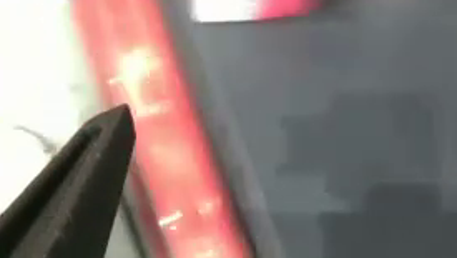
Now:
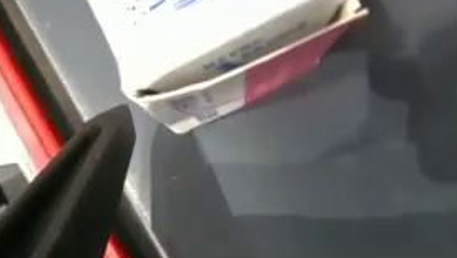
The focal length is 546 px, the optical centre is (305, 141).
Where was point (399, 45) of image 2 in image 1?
[361, 11]
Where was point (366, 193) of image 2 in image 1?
[327, 94]
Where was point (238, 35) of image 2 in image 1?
out of view
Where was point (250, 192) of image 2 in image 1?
[254, 77]
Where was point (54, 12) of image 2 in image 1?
out of view
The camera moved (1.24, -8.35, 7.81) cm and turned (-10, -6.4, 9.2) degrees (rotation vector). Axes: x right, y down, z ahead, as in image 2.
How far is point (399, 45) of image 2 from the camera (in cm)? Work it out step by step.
Same point in image 1: (361, 11)
Lens distortion: small
With the camera's turn undone = (361, 11) rotated by (10, 6.4, -9.2) degrees = (397, -111)
Disparity in y = -111 - 45 = -156 px
Pixels from centre = -111 - 141 = -252 px
Depth = (focal length · move down - pixels from centre · move ahead) / disparity = (546 · (-8.35) - (-252) · 7.81) / (-156) = (-4559.1 - (-1968.12)) / (-156) = -2590.98 / (-156) = 16.6 cm
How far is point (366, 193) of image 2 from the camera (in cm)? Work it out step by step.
Same point in image 1: (327, 94)
Lens distortion: small
With the camera's turn undone = (327, 94) rotated by (10, 6.4, -9.2) degrees = (374, -13)
Disparity in y = -13 - 193 = -206 px
Pixels from centre = -13 - 141 = -154 px
Depth = (focal length · move down - pixels from centre · move ahead) / disparity = (546 · (-8.35) - (-154) · 7.81) / (-206) = (-4559.1 - (-1202.74)) / (-206) = -3356.36 / (-206) = 16.3 cm
